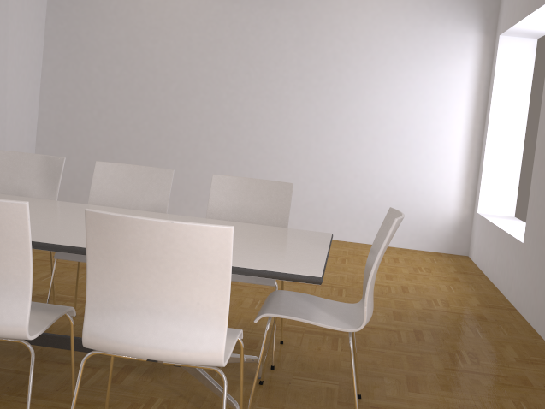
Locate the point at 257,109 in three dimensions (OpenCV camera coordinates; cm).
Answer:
(-18, -110, 872)

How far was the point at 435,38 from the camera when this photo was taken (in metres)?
8.42

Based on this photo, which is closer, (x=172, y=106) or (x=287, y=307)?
(x=287, y=307)

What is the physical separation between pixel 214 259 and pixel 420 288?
171 inches

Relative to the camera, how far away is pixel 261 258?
2978mm

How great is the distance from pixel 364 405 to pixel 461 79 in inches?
223

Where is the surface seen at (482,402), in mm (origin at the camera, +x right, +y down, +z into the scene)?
(1035, 973, 3761)

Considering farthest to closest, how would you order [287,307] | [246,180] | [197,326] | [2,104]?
[2,104] > [246,180] > [287,307] > [197,326]

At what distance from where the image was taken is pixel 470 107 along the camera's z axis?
845 cm

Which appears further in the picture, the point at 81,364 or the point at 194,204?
the point at 194,204

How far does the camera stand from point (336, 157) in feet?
28.4

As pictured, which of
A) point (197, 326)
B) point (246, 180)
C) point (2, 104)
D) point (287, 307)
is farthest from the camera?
point (2, 104)

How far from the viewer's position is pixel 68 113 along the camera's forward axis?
897 centimetres

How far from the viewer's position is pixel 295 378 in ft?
12.5

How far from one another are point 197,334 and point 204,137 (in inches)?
256

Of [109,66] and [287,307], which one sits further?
[109,66]

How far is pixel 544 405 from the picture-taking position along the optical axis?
3820mm

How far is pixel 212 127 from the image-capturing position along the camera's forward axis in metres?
8.79

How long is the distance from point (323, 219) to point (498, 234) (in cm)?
228

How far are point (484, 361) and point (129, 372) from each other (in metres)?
2.10

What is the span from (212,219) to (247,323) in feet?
3.39

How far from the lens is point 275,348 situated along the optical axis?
4.29m

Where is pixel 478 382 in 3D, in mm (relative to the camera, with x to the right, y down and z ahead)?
(1096, 947, 4062)
